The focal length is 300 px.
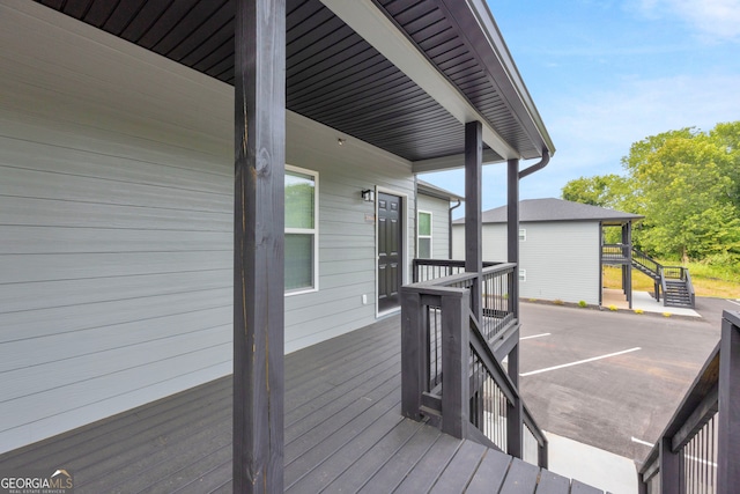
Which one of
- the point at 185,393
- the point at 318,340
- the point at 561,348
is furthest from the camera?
the point at 561,348

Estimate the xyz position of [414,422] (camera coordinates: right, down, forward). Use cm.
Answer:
(31, 124, 211)

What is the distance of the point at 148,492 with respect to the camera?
152 cm

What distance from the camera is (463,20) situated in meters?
1.85

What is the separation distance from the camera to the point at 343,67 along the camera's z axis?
8.18ft

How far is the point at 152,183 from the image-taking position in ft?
7.88

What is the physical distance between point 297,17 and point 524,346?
857 centimetres

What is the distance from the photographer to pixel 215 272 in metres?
2.77

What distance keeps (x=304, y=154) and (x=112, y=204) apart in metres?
1.97

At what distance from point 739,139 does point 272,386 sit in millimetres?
29531

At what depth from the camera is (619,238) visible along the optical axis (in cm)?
2250

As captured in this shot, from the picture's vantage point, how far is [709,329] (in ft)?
29.3

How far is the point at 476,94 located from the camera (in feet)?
9.00

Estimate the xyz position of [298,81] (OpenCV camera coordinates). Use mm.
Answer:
(-640, -1489, 2703)

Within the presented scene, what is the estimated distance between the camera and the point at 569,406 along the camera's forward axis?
5.16 metres

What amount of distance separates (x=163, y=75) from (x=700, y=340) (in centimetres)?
1253

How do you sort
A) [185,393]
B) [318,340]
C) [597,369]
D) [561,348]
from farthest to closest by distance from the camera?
1. [561,348]
2. [597,369]
3. [318,340]
4. [185,393]

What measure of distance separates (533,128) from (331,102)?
235 centimetres

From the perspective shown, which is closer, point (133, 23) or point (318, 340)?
point (133, 23)

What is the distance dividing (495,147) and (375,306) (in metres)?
2.85

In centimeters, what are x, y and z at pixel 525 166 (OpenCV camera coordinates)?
(248, -129, 478)

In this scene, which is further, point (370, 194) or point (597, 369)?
point (597, 369)

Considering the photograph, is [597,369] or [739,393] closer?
[739,393]
